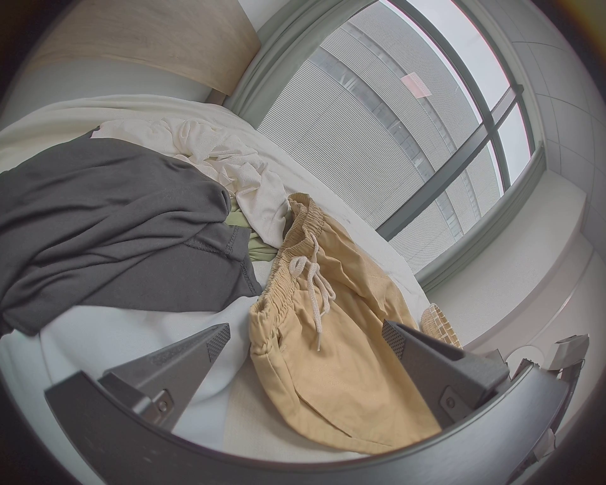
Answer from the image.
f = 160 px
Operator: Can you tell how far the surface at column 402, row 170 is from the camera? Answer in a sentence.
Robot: The depth is 105.2 centimetres.
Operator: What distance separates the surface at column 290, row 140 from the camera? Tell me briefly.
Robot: Looks like 96.8 centimetres.
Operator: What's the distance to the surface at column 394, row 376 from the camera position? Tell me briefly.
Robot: Around 19.3 centimetres.
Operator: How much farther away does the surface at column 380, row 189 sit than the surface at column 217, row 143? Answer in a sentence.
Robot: Depth difference is 95.1 centimetres.
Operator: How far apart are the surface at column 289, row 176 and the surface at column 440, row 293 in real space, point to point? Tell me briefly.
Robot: Somewhere around 208.5 centimetres.
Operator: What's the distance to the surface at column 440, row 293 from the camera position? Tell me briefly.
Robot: Looks like 150.2 centimetres.
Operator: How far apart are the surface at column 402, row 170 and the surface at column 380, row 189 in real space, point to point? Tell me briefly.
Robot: Best guess: 23.3 centimetres.
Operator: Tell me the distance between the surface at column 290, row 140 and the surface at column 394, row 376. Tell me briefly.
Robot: Looks like 119.8 centimetres.
